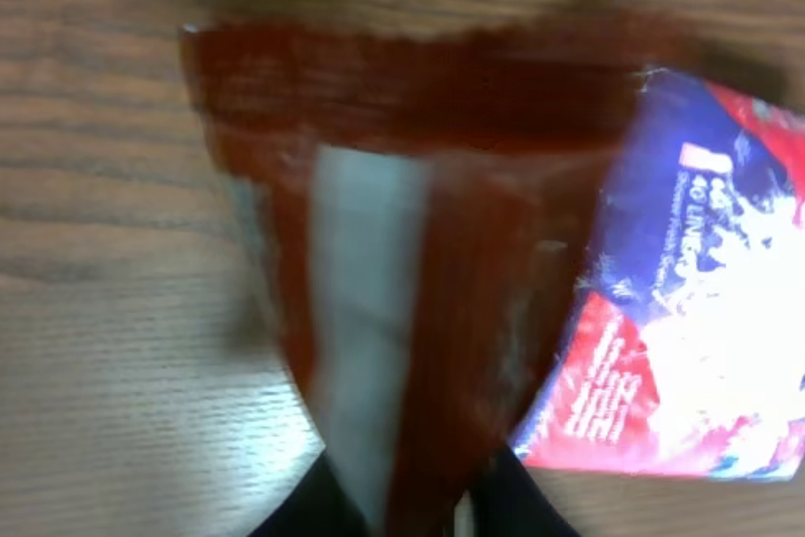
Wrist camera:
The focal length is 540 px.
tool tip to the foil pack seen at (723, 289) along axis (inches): 2.5
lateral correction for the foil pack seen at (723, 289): right
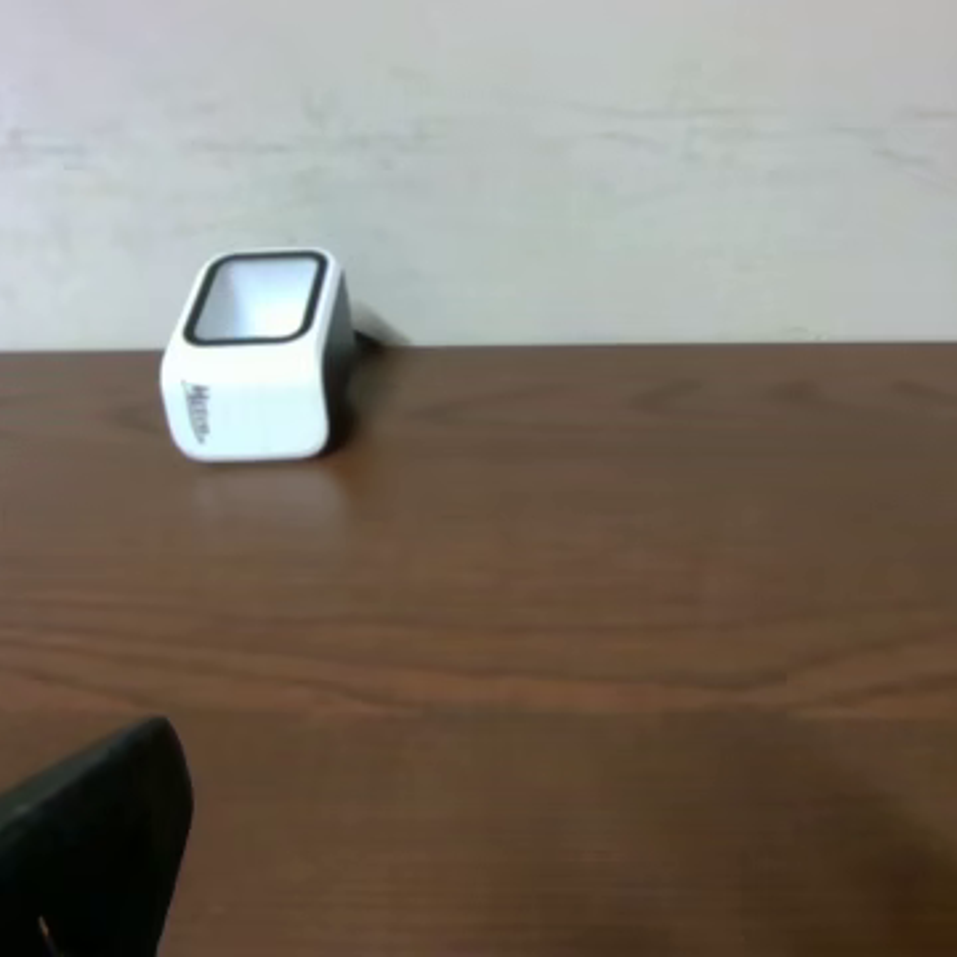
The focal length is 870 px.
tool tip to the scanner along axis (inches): 14.4
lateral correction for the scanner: left
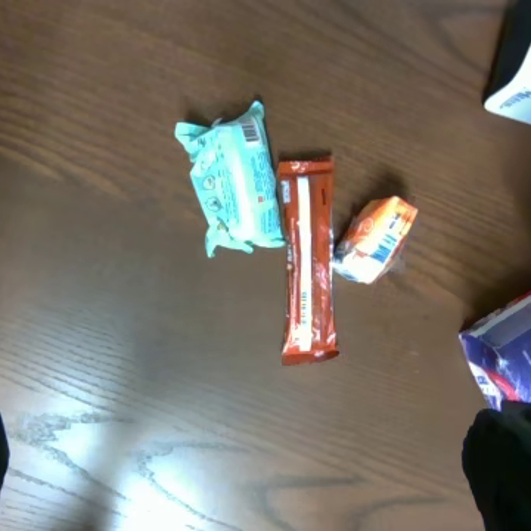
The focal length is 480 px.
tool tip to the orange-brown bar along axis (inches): 12.0
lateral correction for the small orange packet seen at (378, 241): right
